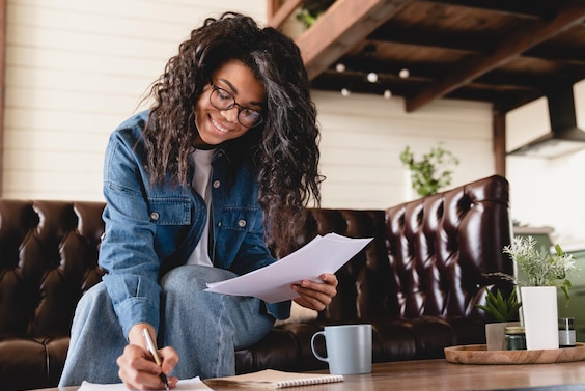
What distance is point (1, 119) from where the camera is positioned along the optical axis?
171 inches

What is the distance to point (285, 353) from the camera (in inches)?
82.6

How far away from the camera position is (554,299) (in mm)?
1508

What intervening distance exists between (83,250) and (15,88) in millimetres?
2336

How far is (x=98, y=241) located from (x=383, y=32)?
252 centimetres

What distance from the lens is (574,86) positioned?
539cm

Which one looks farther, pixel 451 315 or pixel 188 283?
pixel 451 315

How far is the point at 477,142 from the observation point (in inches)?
220

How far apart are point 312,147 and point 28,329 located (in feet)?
4.46

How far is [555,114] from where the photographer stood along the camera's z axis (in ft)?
16.9

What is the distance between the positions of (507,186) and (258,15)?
3.18m

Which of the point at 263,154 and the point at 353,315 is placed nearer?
the point at 263,154

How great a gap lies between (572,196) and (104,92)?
3.74 m

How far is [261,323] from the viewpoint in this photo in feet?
5.34

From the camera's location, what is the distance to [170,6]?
4.91 m

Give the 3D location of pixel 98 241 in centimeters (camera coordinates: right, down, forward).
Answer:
(-75, 18, 263)

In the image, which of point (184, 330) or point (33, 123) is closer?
point (184, 330)

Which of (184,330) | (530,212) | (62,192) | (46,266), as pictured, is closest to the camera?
(184,330)

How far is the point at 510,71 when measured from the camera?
5193 mm

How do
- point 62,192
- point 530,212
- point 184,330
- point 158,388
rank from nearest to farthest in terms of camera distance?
point 158,388 → point 184,330 → point 62,192 → point 530,212

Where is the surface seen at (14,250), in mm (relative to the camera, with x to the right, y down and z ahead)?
(-1035, 204, 2528)

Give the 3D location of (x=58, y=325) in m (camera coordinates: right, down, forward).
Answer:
(-0.86, 0.48, 2.50)

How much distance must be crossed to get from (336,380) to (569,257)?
2.40 feet
